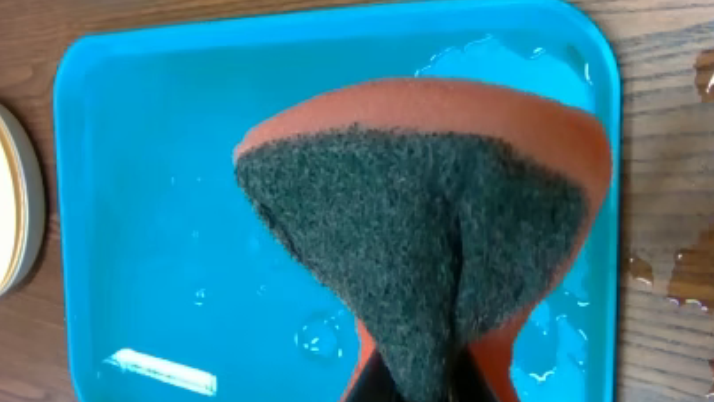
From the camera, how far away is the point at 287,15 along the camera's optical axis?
0.333 metres

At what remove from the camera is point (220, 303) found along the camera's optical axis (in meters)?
0.408

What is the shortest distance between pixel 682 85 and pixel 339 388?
0.256 metres

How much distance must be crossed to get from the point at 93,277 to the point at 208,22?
0.236 meters

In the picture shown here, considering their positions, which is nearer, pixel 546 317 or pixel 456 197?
pixel 456 197

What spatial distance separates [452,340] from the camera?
0.269 ft

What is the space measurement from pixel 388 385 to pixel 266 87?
0.999 ft

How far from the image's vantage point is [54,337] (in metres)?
0.529

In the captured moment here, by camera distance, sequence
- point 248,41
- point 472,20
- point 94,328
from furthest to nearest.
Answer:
point 94,328 → point 248,41 → point 472,20

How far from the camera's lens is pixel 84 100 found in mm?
459

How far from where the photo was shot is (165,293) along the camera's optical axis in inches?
17.23

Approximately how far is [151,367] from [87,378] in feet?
0.236

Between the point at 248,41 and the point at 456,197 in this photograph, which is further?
the point at 248,41

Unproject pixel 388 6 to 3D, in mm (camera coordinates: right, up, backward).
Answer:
(17, 103, -298)

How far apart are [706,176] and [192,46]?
31.7 centimetres

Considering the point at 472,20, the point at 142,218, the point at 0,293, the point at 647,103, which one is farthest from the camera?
the point at 0,293

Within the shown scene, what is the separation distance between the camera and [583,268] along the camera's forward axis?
0.267 m

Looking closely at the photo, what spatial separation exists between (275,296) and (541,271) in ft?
1.013

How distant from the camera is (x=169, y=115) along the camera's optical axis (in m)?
0.414

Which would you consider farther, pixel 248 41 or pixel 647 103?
pixel 248 41

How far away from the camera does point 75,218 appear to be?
1.556 ft

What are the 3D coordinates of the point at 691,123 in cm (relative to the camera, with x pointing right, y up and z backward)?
(14.6, 3.4, -23.5)

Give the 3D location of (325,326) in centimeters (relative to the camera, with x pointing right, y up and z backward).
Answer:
(-1.8, -7.6, -36.0)
